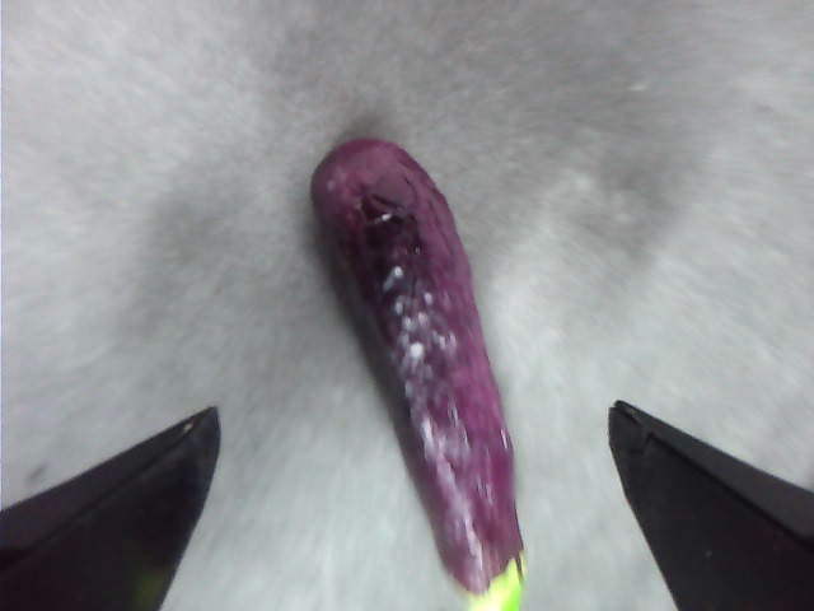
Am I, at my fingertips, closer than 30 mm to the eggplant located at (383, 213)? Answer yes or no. no
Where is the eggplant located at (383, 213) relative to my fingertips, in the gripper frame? left by 9 mm, then up by 39 mm, then forward by 50 mm
